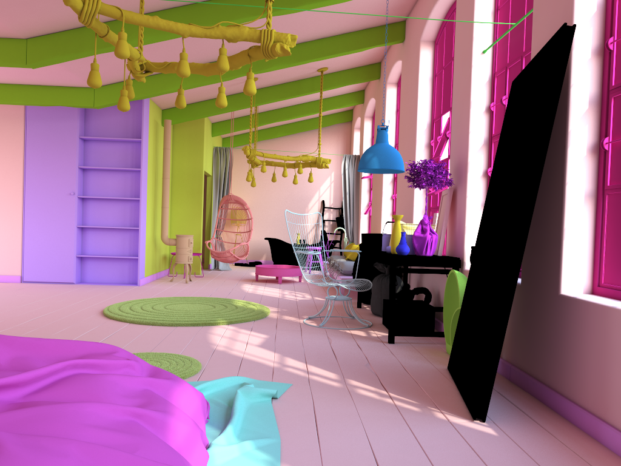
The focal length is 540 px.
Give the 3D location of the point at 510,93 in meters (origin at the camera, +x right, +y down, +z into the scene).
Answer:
(1.49, -1.08, 4.00)

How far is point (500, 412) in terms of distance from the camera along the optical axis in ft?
10.4

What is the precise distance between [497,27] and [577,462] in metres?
3.88

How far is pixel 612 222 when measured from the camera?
10.2ft

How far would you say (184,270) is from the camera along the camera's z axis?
10018 mm

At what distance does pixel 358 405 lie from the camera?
3211 millimetres

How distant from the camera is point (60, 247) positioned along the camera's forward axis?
27.9 ft

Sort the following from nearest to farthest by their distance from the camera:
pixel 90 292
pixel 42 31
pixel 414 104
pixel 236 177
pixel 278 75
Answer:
pixel 42 31
pixel 414 104
pixel 90 292
pixel 278 75
pixel 236 177

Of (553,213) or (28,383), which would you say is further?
(553,213)

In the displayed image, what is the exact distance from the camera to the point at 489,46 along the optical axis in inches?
196

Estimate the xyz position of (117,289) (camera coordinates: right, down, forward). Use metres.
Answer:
(-2.91, 0.76, 8.09)

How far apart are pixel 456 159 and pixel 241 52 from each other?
2.38 meters

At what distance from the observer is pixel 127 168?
855 cm

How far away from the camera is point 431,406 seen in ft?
10.6

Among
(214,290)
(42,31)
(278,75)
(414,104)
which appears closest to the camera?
(42,31)

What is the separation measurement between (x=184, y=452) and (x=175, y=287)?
21.8 feet

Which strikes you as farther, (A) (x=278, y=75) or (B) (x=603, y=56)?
(A) (x=278, y=75)

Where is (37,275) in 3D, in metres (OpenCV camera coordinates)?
(-4.32, 0.58, 8.50)

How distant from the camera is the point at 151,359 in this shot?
398 cm

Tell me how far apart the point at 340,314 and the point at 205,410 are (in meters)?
3.89

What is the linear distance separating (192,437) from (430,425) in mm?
1352

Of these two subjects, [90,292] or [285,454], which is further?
[90,292]

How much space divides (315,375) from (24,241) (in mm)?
6572
